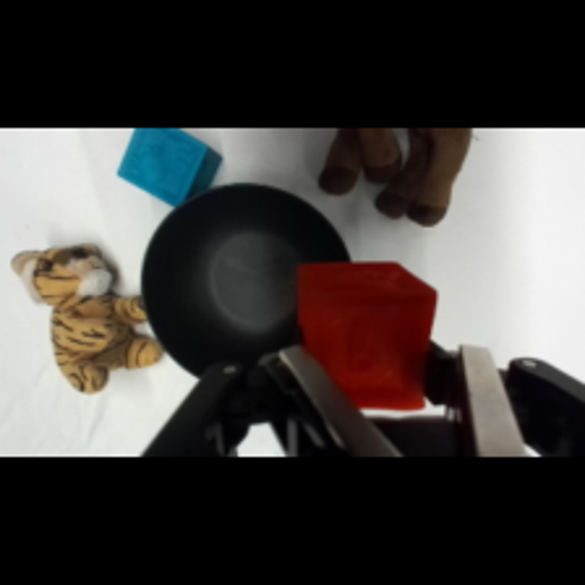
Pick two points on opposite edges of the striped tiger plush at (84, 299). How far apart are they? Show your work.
Actual size ≈ 12.2 cm
Opposite edges: (60, 248), (116, 368)
Size in the image = √((116 − 60)² + (368 − 248)²) = 132 px
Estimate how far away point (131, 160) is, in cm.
24.7
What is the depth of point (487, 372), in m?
0.097
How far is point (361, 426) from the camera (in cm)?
7.5
